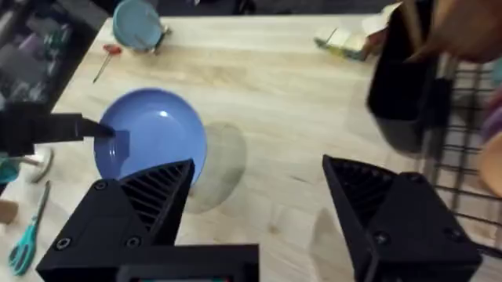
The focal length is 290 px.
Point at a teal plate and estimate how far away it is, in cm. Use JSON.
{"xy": [138, 23], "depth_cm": 70.0}
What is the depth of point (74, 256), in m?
0.107
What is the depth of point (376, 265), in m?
0.105
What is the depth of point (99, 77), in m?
0.813
